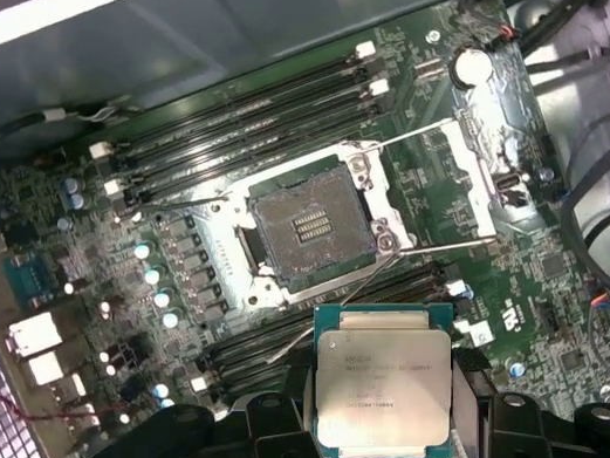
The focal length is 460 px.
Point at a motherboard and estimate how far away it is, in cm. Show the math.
Pixel: (382, 162)
Opposite edges: (12, 341), (562, 195)
Span in pixels = √((562 - 12)² + (341 - 195)²) = 569 px
Physical span ≈ 30.3 cm
Depth = focal length · physical span / span in pixels = 460 · 30.3 / 569 = 24.5 cm
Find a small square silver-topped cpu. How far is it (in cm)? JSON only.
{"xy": [382, 378], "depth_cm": 14.3}
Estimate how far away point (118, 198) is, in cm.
25.1
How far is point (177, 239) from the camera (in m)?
0.26
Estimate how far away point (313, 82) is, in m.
0.26
